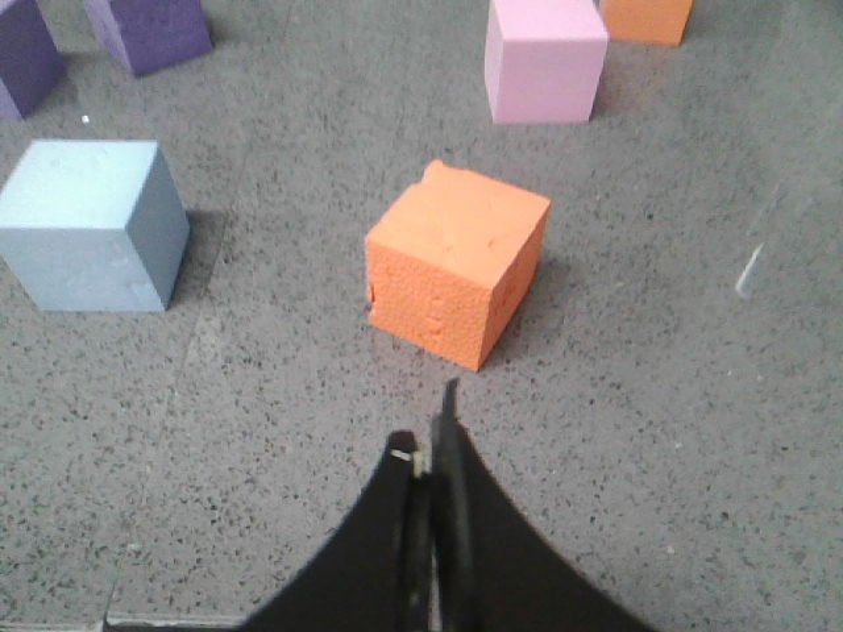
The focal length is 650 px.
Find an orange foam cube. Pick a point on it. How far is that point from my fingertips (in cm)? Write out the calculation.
Where the fingertips would meet: at (434, 478), depth ≈ 11.7 cm
Orange foam cube: at (455, 275), depth ≈ 25.7 cm
Ahead = object depth − fingertip depth = 25.7 − 11.7 = 14.0 cm
Right of the fingertips ≈ 1.2 cm
Down from the fingertips ≈ -4.2 cm
Distance = √(ahead² + right² + down²) = √(14.0² + 1.2² + (-4.2)²) = 14.7 cm
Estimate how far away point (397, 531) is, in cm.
8.0
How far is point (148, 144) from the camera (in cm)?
31.1
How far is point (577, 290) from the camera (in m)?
0.33
